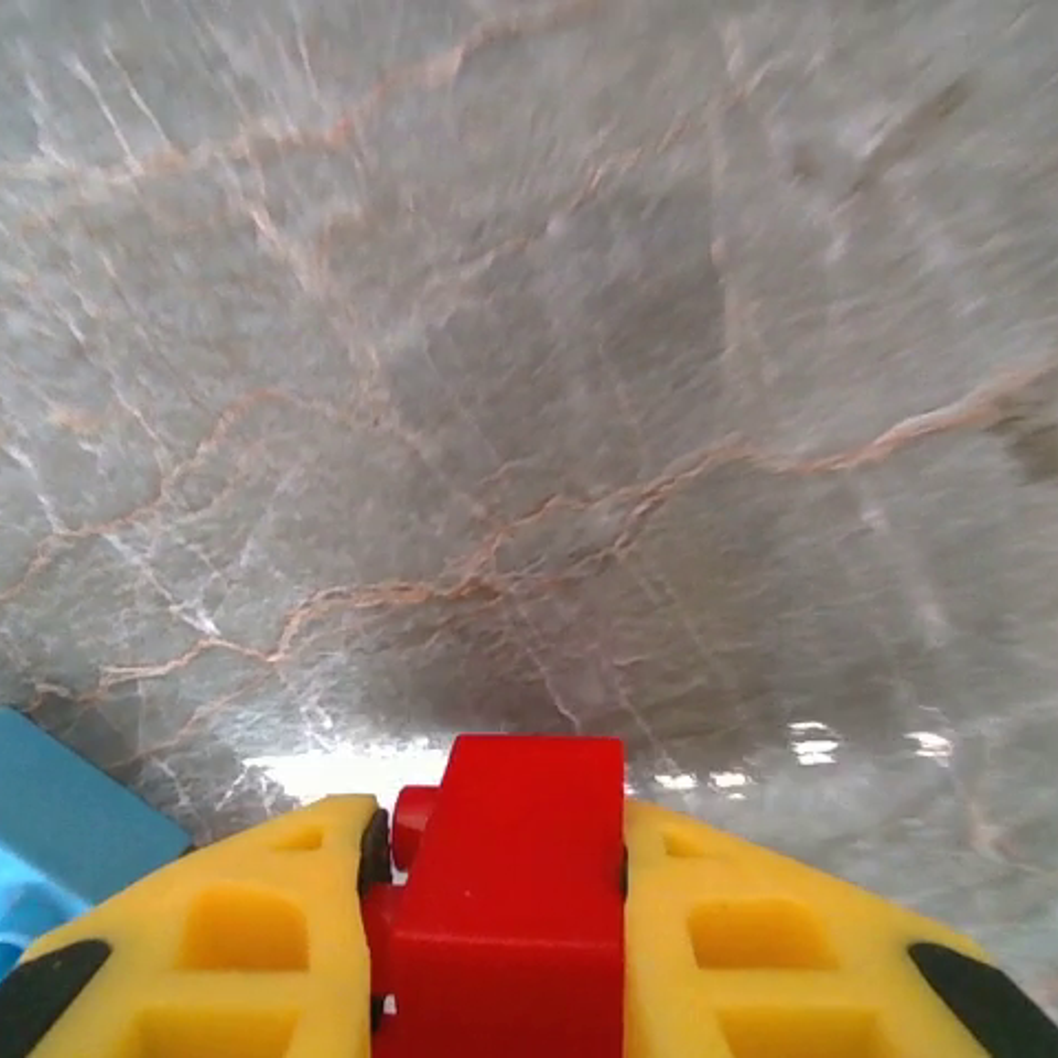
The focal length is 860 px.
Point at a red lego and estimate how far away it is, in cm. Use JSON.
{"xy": [499, 946], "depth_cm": 6.4}
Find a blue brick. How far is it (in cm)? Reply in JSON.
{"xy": [3, 838], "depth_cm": 10.0}
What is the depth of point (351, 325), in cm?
9.9
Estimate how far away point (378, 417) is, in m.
0.102
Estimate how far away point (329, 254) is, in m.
0.097
